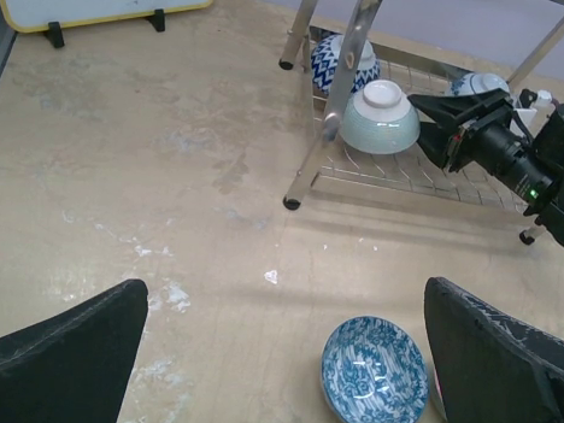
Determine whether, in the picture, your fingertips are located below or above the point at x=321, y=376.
above

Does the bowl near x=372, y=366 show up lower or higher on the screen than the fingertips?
lower

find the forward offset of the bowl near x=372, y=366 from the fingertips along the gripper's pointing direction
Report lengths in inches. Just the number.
5.5

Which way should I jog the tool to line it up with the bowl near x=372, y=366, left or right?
right

